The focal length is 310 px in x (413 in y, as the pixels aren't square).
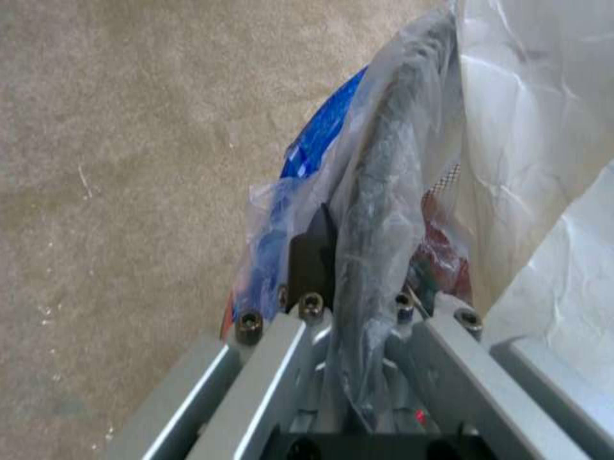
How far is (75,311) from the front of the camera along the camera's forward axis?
0.440 meters

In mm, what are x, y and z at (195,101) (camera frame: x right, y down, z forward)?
(-222, -191, 628)

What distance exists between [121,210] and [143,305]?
0.125 metres

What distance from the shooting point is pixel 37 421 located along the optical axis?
0.392 metres

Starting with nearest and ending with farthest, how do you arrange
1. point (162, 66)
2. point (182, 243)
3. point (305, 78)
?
1. point (182, 243)
2. point (162, 66)
3. point (305, 78)

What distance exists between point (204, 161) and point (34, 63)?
0.993ft

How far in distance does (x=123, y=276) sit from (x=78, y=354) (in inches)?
3.72

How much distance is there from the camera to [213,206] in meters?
0.563

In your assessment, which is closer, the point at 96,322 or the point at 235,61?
the point at 96,322

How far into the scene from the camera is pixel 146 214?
51.4cm

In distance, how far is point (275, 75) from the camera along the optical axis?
0.746 meters

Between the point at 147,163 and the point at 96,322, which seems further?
the point at 147,163

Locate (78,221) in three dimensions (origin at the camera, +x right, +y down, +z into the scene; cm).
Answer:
(-34.5, -0.8, 47.5)

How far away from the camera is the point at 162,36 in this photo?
0.662m

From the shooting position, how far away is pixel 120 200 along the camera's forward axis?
50.7 cm

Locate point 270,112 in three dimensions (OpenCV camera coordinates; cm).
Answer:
(-8.0, -19.4, 69.7)

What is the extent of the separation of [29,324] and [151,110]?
1.049 feet

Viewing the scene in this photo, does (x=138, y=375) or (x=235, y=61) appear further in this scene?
(x=235, y=61)

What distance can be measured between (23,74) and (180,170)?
274 millimetres

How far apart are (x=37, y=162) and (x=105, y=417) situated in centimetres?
31.1

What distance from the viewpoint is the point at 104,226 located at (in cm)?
48.6

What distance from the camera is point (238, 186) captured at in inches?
23.60

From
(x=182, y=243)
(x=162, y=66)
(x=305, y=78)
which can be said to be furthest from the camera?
(x=305, y=78)
